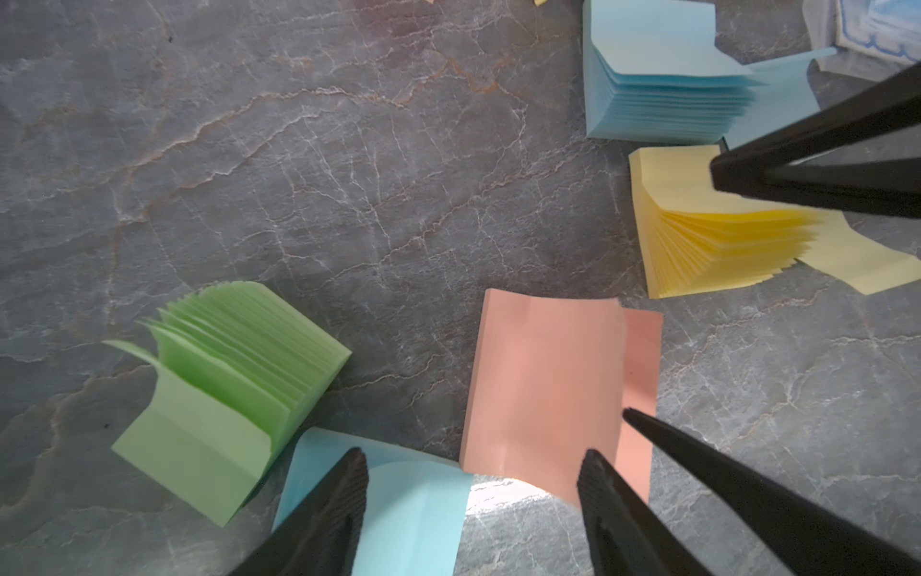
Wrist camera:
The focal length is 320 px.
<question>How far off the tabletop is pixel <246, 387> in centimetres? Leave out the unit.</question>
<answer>4.6</answer>
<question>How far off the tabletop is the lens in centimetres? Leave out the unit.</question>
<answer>15.7</answer>
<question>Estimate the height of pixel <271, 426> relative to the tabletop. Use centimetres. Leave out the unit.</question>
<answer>3.9</answer>
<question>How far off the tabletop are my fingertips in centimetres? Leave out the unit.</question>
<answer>5.7</answer>
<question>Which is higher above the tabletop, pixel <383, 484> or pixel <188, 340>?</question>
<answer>pixel <188, 340></answer>
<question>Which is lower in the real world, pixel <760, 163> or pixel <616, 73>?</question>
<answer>pixel <616, 73></answer>
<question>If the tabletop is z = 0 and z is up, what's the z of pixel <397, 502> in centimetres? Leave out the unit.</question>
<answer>1.7</answer>
